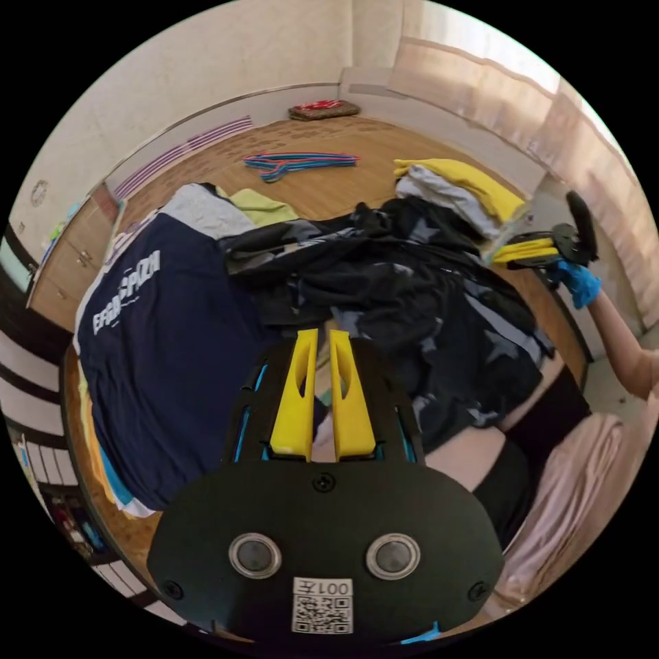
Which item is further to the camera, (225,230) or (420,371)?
(225,230)

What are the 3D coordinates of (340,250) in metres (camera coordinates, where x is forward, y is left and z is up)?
(0.288, -0.012, 0.133)

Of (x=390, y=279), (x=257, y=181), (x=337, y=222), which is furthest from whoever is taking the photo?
(x=257, y=181)

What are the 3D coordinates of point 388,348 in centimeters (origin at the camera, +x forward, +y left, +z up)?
(25.8, -7.5, -1.8)

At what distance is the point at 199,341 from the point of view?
0.836ft

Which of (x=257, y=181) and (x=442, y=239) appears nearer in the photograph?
(x=442, y=239)

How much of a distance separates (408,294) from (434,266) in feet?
0.326

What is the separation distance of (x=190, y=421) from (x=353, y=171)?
812 millimetres

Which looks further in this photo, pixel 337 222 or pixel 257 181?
pixel 257 181

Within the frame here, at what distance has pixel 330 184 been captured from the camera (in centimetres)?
49.0

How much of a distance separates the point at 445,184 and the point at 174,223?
0.642 m

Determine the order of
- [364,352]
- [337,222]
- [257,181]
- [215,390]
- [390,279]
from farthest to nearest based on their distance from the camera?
[257,181]
[337,222]
[390,279]
[215,390]
[364,352]

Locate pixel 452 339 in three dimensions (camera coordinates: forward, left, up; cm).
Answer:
(27.0, -18.7, -0.7)

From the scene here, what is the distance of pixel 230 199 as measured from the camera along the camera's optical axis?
1.207 ft

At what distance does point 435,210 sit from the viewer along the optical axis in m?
0.326

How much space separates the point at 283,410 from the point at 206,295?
299 millimetres

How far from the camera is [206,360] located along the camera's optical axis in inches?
9.76

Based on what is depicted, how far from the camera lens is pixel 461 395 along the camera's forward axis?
0.242 m

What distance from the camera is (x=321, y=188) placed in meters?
0.479

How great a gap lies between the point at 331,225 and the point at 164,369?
408 mm

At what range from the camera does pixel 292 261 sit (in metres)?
0.271

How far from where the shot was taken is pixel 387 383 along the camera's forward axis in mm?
87

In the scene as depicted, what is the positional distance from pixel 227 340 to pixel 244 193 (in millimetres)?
393
